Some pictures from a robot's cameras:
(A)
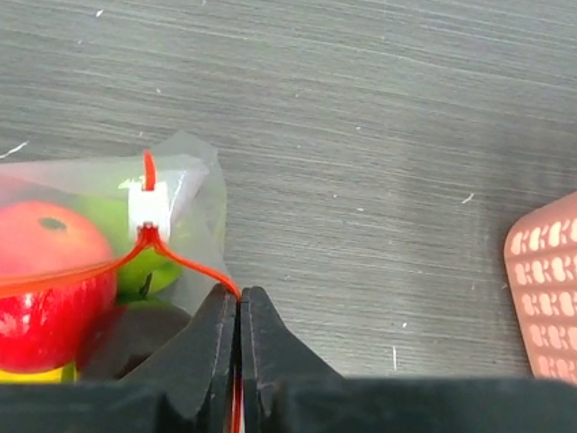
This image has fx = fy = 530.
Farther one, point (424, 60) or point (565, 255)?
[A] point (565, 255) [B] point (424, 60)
B
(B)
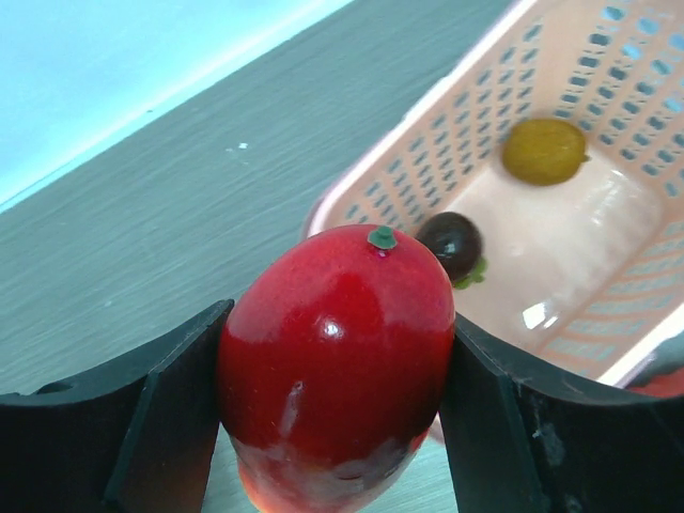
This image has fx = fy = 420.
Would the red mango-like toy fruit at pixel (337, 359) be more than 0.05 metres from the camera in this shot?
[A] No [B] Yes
B
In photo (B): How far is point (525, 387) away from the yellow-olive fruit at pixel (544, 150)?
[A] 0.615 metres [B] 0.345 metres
B
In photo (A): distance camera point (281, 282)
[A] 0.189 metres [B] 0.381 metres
B
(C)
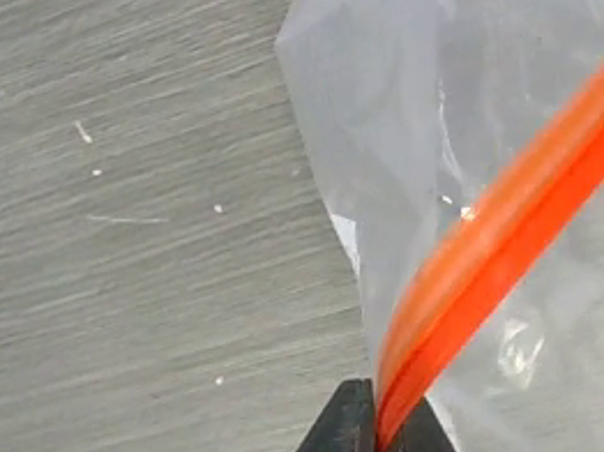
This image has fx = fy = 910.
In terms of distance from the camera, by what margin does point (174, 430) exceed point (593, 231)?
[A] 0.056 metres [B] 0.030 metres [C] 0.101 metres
A
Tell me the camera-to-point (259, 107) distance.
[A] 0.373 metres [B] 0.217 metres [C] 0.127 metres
A
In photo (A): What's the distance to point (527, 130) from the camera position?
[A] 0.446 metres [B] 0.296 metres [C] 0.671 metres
A
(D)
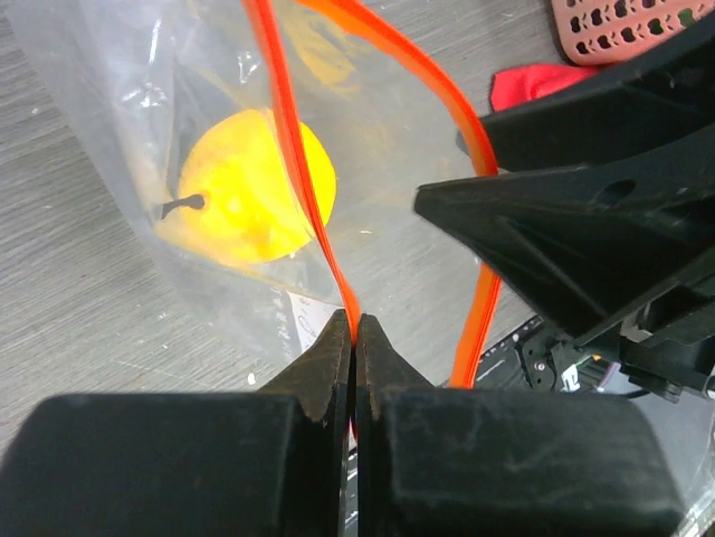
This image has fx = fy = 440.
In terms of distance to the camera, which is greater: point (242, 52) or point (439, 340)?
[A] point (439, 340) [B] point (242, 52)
A
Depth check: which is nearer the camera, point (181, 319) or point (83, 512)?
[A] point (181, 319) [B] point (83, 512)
B
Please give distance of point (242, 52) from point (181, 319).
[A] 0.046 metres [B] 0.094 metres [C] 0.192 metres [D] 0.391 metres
C
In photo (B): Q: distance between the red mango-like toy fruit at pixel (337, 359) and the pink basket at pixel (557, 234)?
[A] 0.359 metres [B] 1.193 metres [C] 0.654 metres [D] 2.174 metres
A
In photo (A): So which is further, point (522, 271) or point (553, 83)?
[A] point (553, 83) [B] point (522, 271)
A
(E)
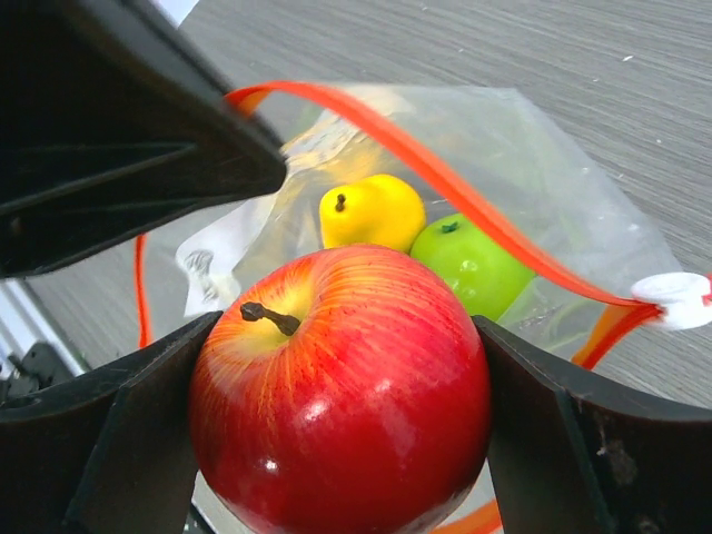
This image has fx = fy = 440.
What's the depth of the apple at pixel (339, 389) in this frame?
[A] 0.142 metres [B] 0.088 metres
B
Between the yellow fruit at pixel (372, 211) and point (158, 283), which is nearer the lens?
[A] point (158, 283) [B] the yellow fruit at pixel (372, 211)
B
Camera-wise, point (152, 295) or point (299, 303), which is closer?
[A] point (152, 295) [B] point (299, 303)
B
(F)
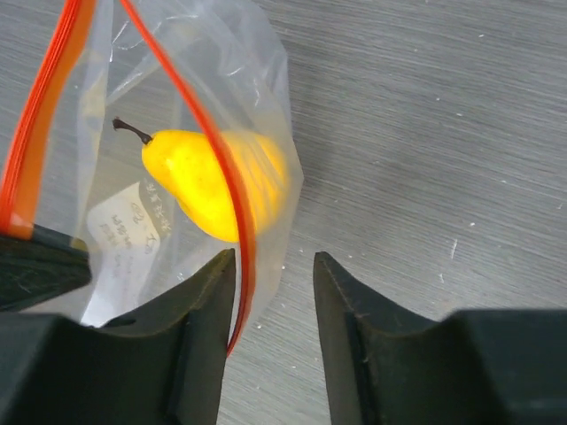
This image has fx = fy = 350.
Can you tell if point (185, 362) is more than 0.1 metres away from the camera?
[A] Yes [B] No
B
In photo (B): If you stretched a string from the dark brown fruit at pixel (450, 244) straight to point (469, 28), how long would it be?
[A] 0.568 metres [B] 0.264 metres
B
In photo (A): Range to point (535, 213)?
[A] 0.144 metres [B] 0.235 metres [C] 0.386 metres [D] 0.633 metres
C
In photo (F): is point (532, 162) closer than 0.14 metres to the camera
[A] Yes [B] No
B
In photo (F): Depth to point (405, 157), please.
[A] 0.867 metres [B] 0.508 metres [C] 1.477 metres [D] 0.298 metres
D
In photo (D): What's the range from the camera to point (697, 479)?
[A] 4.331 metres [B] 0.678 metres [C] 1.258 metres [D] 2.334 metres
B
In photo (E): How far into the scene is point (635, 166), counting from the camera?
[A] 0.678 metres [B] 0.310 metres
B
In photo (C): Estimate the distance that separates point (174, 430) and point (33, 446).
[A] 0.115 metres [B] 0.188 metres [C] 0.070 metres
C
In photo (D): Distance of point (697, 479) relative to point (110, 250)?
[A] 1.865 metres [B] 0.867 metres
B
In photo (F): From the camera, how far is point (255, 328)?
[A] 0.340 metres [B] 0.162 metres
A
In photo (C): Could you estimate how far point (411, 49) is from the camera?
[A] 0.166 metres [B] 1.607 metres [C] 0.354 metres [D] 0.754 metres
C
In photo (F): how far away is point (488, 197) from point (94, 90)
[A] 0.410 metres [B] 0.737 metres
A
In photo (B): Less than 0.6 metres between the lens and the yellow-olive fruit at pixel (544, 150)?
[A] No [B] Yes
B
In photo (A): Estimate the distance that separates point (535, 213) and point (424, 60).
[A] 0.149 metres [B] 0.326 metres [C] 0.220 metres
A
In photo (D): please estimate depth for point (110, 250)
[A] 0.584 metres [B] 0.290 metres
B
